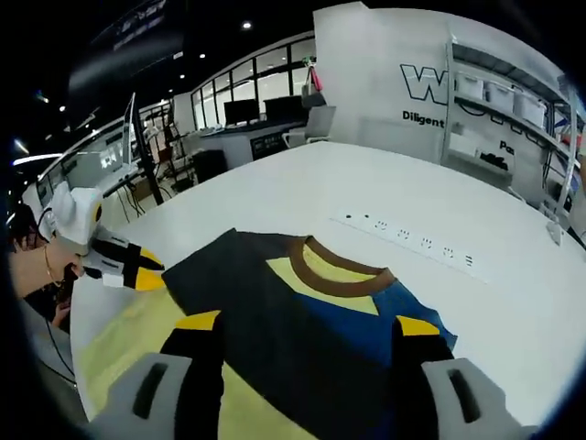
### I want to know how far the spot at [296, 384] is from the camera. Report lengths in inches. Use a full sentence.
The spot at [296, 384] sits 5.0in from the camera.

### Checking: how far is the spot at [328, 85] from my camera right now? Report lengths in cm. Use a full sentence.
The spot at [328, 85] lies at roughly 199.8cm from the camera.

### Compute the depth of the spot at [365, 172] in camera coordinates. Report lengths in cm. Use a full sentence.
The spot at [365, 172] is at a depth of 52.9cm.

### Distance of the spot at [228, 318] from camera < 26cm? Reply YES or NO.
YES

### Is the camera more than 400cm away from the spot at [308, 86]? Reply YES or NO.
NO

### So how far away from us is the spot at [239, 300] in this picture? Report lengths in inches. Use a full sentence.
The camera is separated from the spot at [239, 300] by 8.0in.

